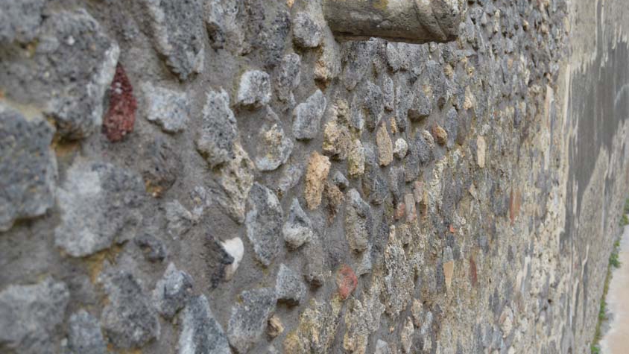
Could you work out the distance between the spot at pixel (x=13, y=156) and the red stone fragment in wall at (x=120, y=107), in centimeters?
17.2 cm
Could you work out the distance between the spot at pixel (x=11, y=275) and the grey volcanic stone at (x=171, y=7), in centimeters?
46.9 cm
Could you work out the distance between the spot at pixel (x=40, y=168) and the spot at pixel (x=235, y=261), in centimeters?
33.8 cm
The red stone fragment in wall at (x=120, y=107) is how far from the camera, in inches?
69.0 in
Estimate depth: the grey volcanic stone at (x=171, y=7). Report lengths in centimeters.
178.0 cm
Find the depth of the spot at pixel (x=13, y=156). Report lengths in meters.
1.703 m
